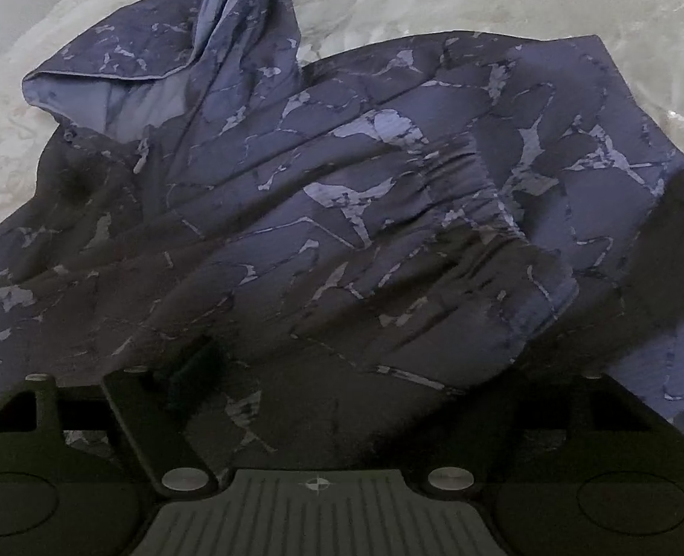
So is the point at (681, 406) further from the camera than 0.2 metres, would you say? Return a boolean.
False
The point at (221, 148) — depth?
21.3 centimetres
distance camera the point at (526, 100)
17.7 centimetres
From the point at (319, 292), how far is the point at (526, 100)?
12.4 centimetres
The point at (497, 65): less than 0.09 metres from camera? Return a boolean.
False
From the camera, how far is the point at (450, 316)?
12.7 centimetres
